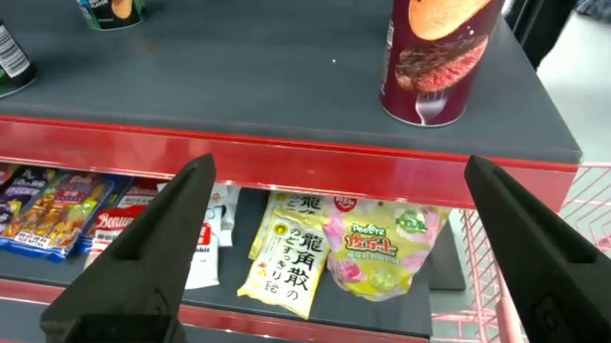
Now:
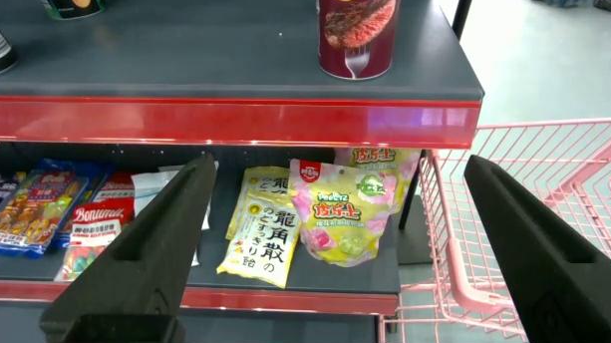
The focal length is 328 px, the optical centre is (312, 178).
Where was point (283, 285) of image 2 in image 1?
[306, 316]
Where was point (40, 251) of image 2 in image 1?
[62, 255]
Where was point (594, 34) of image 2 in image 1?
out of view
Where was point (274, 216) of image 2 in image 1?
[300, 239]
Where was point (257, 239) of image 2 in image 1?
[282, 263]
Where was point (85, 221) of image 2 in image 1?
[108, 228]
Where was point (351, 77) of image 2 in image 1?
[420, 123]
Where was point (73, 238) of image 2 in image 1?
[95, 245]
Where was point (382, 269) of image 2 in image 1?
[413, 307]
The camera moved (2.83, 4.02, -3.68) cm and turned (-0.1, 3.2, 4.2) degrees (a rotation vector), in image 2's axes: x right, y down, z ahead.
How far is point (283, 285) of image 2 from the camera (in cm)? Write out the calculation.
In image 1: (306, 316)
Lens distortion: small
With the camera's turn undone = (306, 316) rotated by (0.1, -3.2, -4.2) degrees = (298, 316)
Parallax in y = 316 - 285 = 31 px
Pixels from centre = 316 - 178 = 138 px
Depth = (focal length × move down - pixels from centre × move ahead) / parallax = (328 × 4.02 - 138 × (-3.68)) / 31 = (1318.56 - (-507.84)) / 31 = 1826.4 / 31 = 58.9 cm
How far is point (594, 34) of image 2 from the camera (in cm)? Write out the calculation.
In image 1: out of view, so can't triangulate
Depth ≈ 228.9 cm
